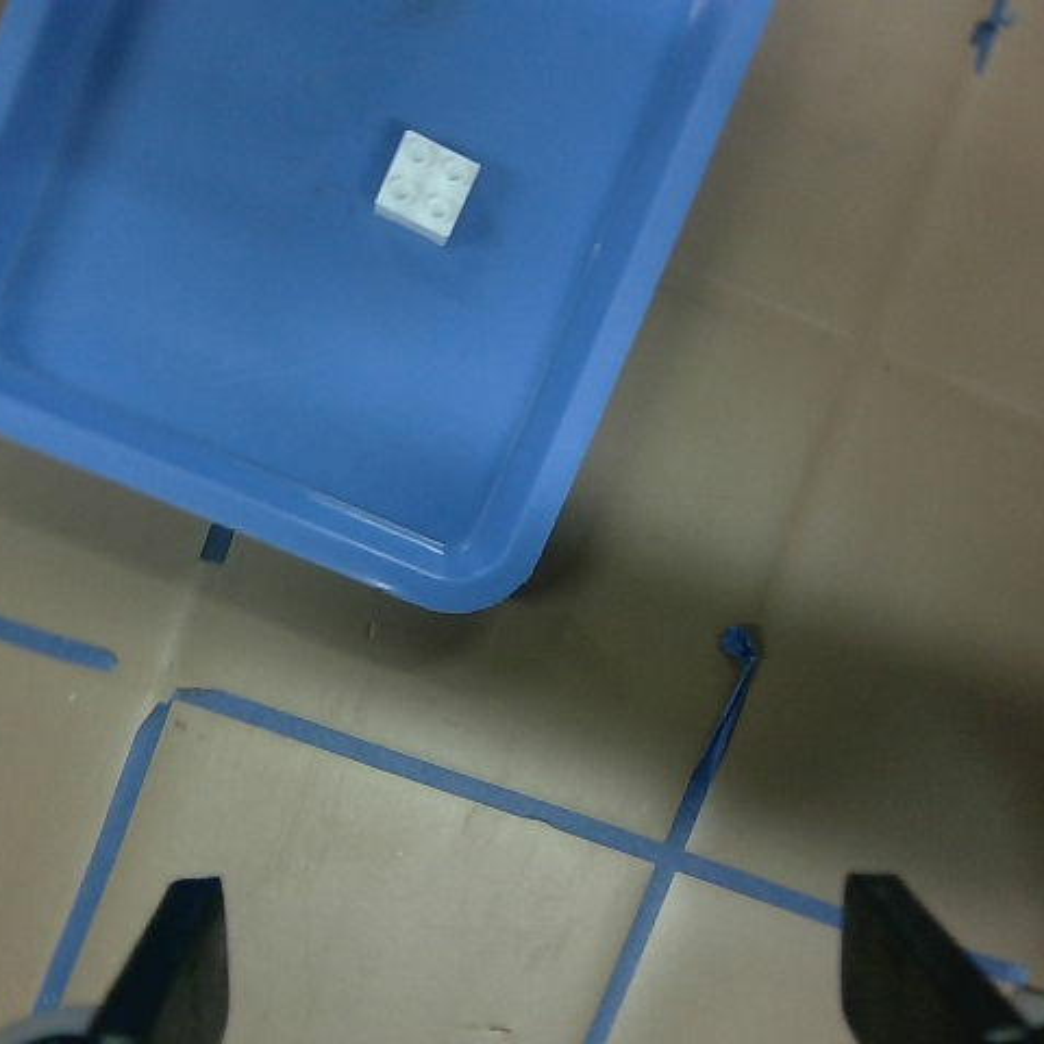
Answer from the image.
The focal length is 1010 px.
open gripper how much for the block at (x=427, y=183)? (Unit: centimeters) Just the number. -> 3.2
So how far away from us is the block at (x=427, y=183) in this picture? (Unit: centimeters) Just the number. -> 40.0
